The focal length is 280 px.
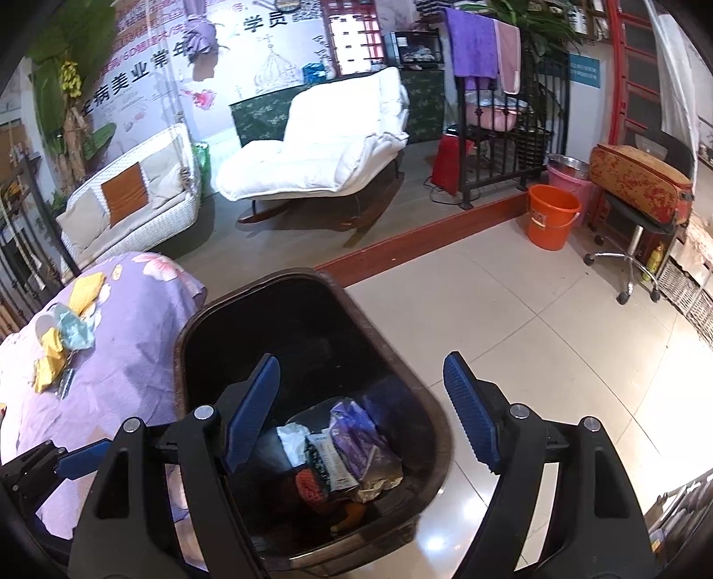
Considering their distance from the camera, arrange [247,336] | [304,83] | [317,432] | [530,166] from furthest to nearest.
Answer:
[304,83] → [530,166] → [317,432] → [247,336]

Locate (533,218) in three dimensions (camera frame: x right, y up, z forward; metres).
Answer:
(0.852, 0.348, 1.140)

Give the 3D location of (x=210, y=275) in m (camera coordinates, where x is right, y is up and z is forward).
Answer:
(-0.732, 0.061, 1.185)

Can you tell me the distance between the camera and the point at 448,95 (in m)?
2.054

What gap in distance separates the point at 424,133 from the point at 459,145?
1.457 m

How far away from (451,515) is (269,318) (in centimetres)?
65.8

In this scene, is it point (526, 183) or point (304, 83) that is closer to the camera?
point (526, 183)

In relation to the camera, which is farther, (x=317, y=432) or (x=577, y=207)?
(x=577, y=207)

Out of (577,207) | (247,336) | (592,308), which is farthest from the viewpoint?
(577,207)

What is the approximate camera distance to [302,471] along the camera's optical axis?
374 millimetres

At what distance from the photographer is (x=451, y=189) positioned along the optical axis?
4.518 ft

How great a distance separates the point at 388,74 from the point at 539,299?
1470 millimetres

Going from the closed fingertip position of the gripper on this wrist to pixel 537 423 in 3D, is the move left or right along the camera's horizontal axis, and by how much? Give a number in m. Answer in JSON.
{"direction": "right", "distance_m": 0.053}

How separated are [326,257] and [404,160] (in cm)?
123.9

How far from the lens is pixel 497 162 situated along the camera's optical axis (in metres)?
1.286

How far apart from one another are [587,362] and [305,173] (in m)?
1.294

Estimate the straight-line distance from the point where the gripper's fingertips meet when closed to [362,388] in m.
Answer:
0.271

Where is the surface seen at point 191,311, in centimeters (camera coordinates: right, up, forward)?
(-25.1, -3.4, 34.9)

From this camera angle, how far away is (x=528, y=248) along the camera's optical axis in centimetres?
119.4

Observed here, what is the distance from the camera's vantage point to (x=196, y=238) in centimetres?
152.2

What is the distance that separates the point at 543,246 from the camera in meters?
1.167

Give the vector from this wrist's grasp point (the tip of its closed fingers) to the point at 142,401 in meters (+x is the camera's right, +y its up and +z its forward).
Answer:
(-0.203, -0.068, 0.047)

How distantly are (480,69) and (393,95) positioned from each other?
0.613m

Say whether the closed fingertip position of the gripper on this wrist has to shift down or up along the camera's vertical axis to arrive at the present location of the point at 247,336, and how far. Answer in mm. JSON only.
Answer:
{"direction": "down", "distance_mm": 27}

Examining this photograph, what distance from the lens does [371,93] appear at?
134.4 cm

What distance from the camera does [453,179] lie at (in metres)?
1.329

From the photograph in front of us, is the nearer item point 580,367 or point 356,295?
point 580,367
